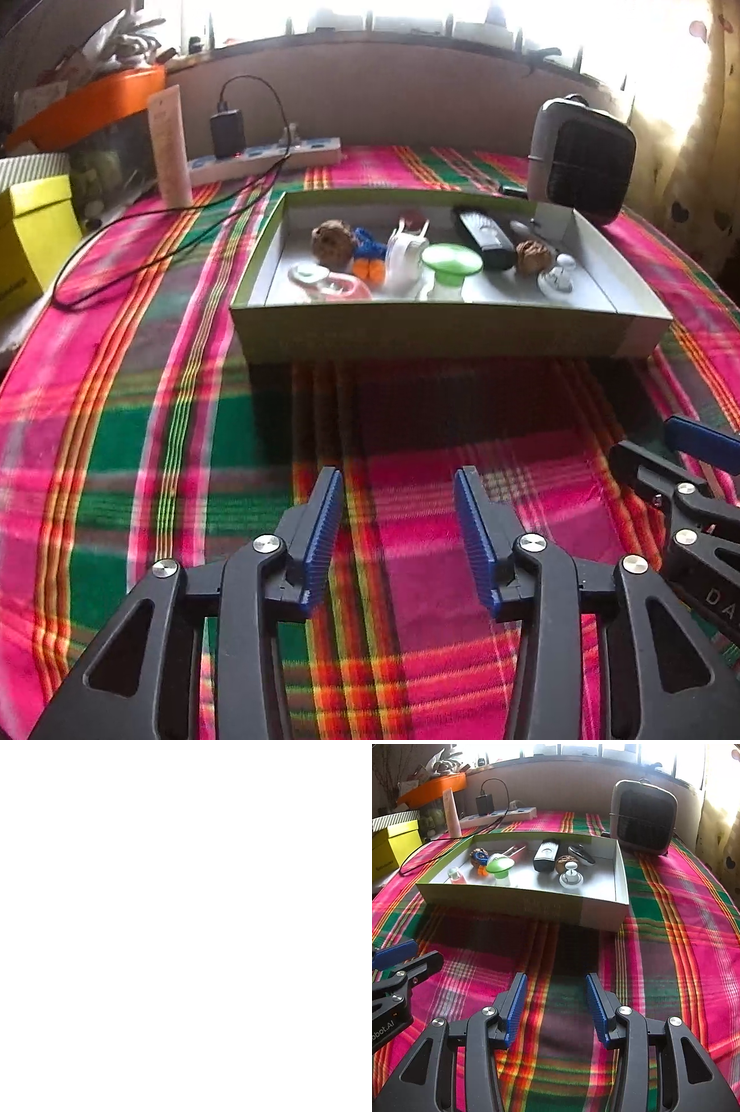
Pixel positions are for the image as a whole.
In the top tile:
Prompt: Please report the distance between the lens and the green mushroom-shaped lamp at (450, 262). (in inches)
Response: Looks like 6.8 in.

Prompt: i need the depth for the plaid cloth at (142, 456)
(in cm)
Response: The plaid cloth at (142, 456) sits about 13.6 cm away.

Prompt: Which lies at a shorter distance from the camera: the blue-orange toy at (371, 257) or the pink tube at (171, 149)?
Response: I'd say the blue-orange toy.

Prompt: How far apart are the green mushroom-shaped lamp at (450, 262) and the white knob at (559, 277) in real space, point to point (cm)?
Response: Looks like 8.1 cm.

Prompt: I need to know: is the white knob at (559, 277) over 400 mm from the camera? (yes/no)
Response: no

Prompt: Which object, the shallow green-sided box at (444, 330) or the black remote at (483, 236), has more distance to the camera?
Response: I think the black remote.

